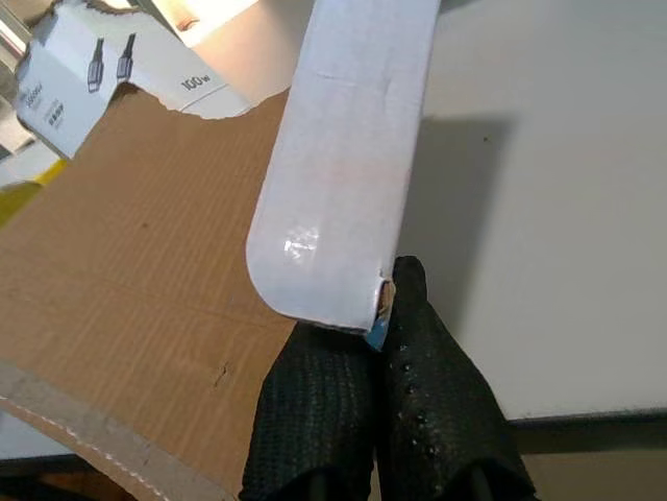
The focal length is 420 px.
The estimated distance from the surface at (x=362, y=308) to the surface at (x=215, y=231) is ninety-one millimetres.
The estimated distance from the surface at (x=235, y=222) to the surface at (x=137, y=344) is forty-eight millimetres.
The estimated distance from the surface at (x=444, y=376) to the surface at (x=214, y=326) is seventy-eight millimetres.
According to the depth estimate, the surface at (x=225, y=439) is ninety-seven millimetres from the camera.
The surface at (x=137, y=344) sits one hundred twenty-five millimetres from the camera.
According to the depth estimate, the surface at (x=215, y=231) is one hundred forty-three millimetres from the camera.
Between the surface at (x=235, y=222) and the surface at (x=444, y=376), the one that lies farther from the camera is the surface at (x=235, y=222).
